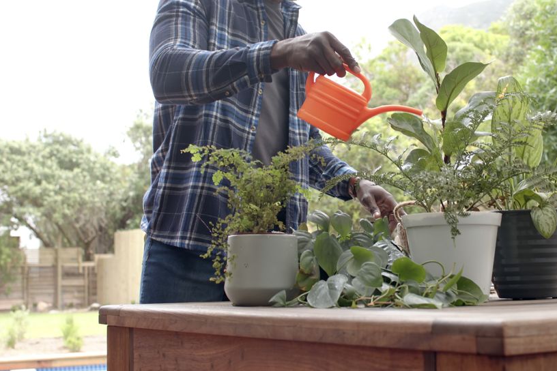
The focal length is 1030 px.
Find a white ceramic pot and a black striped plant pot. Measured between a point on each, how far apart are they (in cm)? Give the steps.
White ceramic pot: at (458, 249), depth ~ 214.2 cm
Black striped plant pot: at (531, 257), depth ~ 226.7 cm
Offset in the image plane ~ 17.4 cm
Depth offset = 226.7 - 214.2 = 12.5 cm
Total distance = sqrt(offset in the image plane**2 + depth offset**2) = sqrt(17.4**2 + 12.5**2) = 21.4 cm
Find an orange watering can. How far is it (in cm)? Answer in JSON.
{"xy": [340, 106], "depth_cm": 248.5}
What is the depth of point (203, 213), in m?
2.912
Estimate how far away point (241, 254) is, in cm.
213.6
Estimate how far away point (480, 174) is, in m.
2.172
